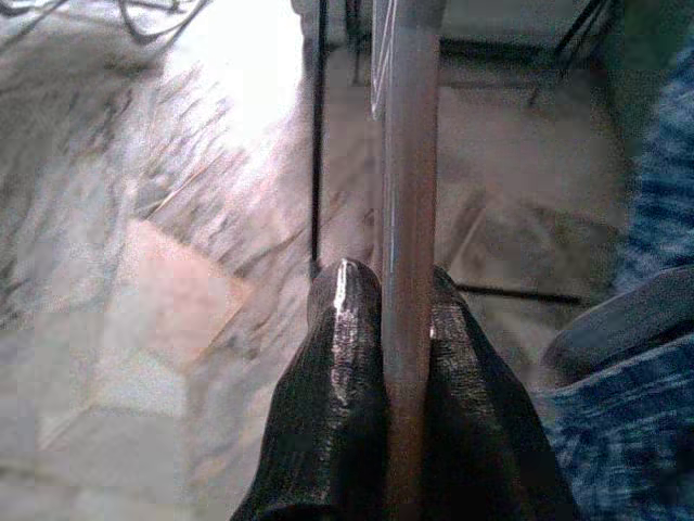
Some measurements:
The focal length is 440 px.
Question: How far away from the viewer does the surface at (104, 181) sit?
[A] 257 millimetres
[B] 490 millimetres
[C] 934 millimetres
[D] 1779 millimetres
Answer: C

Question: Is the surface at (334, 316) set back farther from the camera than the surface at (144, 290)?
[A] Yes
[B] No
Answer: B

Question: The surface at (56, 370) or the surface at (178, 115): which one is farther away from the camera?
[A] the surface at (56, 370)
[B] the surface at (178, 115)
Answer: B

